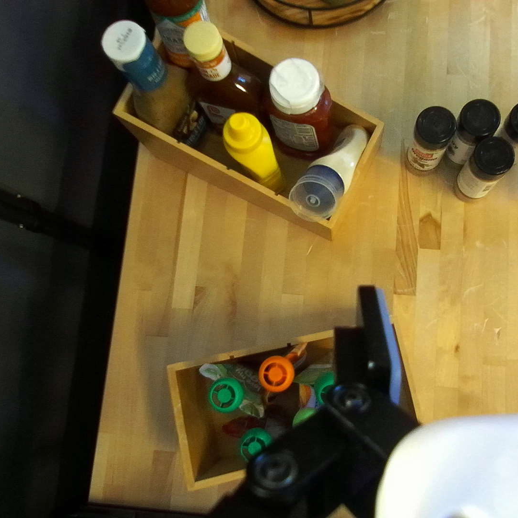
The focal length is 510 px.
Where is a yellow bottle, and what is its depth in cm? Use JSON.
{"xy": [248, 144], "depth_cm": 52.2}
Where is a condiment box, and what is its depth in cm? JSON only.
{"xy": [207, 162], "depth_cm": 57.2}
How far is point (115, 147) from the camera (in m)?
0.883
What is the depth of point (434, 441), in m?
0.078
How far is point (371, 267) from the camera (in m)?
0.641
